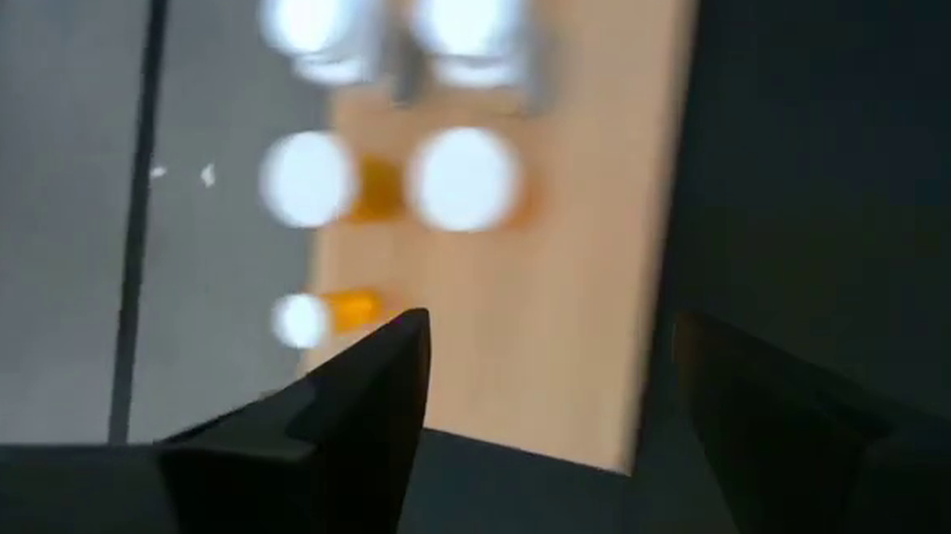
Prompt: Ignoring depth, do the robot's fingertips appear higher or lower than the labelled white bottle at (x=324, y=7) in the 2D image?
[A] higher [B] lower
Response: B

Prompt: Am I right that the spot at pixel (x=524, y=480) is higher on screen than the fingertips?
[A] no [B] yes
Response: A

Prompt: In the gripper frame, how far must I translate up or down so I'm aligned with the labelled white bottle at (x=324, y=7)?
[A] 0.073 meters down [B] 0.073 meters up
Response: B

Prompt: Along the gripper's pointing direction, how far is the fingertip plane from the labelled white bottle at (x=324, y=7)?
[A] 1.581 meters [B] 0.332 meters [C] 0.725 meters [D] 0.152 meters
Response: D

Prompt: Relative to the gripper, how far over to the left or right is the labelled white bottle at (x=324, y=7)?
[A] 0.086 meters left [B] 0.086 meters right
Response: A

